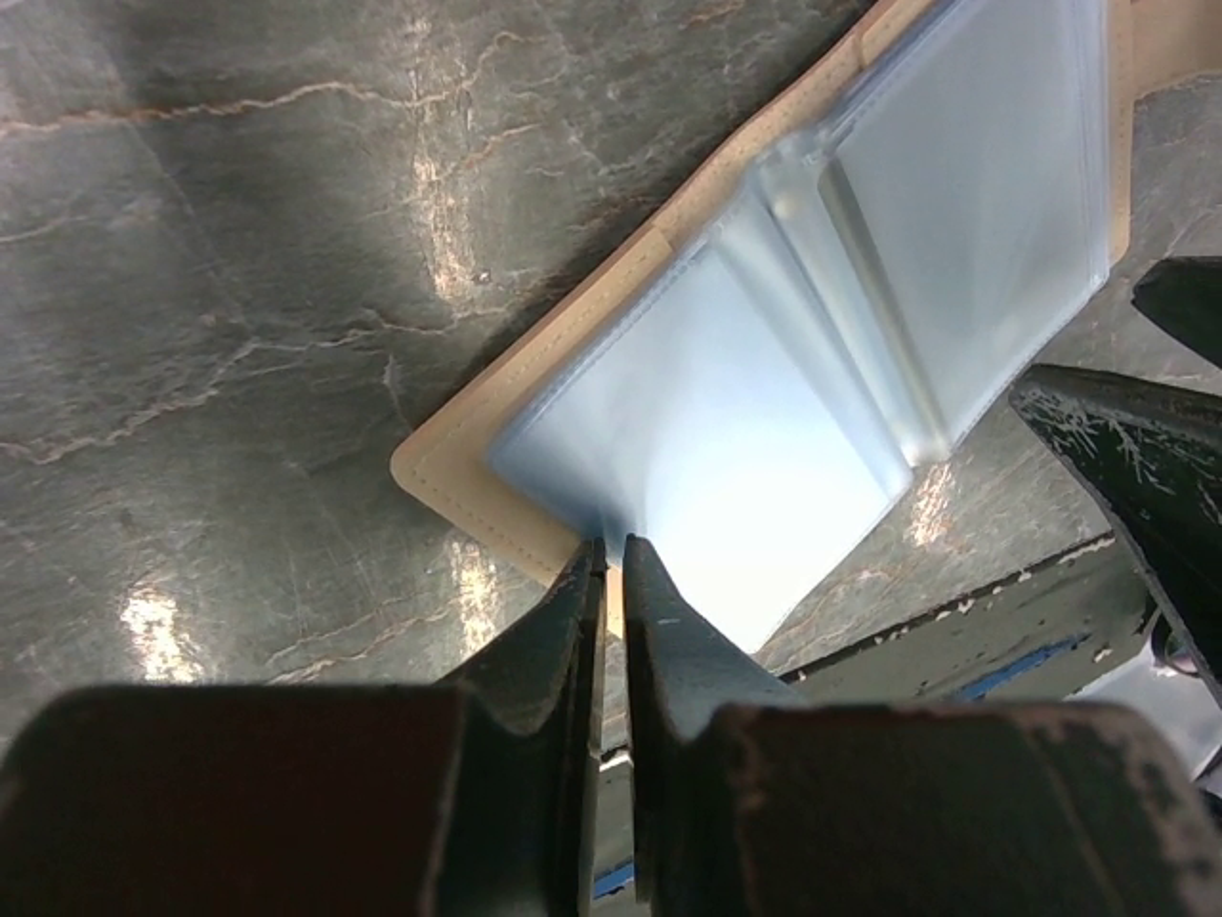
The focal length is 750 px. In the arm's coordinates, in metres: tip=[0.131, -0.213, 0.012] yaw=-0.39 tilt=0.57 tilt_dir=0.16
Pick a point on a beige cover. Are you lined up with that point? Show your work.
Beige cover: pixel (1165, 39)
Where the gripper would land: (597, 541)
Gap right in the picture ≈ 0.128 m
Gap up in the picture ≈ 0.088 m
Picture right, in the arm's axes = (cos(yaw), sin(yaw)) = (cos(-0.39), sin(-0.39)) = (0.925, -0.380)
Picture up, in the arm's axes = (-sin(yaw), cos(yaw)) = (0.380, 0.925)
Move = gap right * picture right + gap up * picture up = 0.128 * (0.925, -0.380) + 0.088 * (0.380, 0.925) = (0.152, 0.033) m
Target = tip + move = (0.131, -0.213) + (0.152, 0.033) = (0.283, -0.180) m
Distance to move = sqrt(0.152^2 + 0.033^2) = 0.156 m
Lined up (within 0.02 m)? 0.156 >= 0.02, so no
